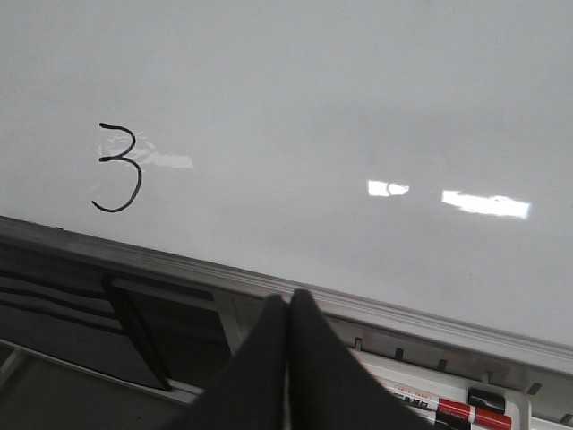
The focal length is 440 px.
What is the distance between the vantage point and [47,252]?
420mm

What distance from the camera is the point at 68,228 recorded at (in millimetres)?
397

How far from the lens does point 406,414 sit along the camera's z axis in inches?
2.52

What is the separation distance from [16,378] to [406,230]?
129.5cm

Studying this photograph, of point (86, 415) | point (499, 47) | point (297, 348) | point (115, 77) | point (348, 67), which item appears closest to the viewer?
point (297, 348)

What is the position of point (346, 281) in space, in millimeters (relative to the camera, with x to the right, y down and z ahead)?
(43, 57, 331)

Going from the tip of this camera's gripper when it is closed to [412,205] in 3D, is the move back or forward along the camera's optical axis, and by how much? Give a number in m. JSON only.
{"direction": "forward", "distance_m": 0.193}

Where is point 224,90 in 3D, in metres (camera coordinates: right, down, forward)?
(-0.051, -0.089, 0.339)

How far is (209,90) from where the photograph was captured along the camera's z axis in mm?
343

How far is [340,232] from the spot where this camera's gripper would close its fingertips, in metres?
0.214

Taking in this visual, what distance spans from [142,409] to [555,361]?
3.597ft

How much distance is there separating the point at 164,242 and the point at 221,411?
32.0 centimetres

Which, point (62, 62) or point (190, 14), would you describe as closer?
point (190, 14)

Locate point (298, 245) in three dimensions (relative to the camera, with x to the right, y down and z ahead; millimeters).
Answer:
(7, 31, 338)

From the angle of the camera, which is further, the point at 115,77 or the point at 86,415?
the point at 86,415

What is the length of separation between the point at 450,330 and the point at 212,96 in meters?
0.247

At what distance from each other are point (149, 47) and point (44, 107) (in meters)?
0.118

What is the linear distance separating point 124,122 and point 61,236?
0.397 feet

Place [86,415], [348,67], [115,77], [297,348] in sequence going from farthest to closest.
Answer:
[86,415] > [115,77] > [348,67] > [297,348]

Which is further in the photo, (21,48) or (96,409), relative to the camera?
(96,409)

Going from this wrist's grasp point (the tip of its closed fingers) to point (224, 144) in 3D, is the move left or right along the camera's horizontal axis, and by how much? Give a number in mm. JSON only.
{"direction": "left", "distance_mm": 53}

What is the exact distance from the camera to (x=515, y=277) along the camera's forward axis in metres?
0.297

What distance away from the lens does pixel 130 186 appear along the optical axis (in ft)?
1.228

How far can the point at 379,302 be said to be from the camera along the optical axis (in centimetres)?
32.6

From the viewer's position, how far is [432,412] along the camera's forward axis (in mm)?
410

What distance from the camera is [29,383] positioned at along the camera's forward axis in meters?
1.204

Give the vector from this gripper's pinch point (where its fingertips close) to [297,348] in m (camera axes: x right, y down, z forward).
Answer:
(0.001, -0.003, -0.029)
